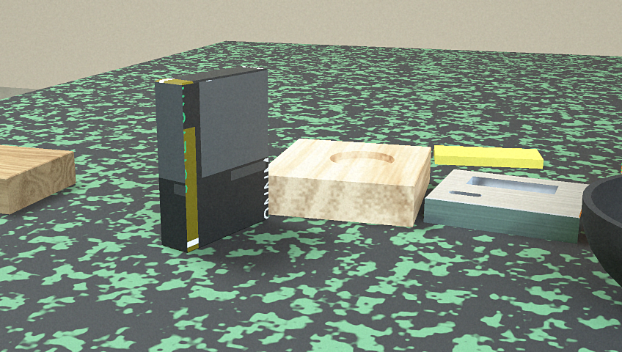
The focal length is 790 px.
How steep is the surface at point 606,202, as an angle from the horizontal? 80°
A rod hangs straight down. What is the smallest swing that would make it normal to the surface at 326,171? 0°
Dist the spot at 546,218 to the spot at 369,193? 85 mm
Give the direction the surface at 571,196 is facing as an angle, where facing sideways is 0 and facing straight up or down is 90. 90°
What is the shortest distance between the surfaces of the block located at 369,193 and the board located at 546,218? 4 mm
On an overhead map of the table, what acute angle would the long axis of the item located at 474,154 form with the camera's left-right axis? 7°
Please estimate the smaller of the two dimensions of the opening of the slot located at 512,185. 17 mm
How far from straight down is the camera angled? 74°
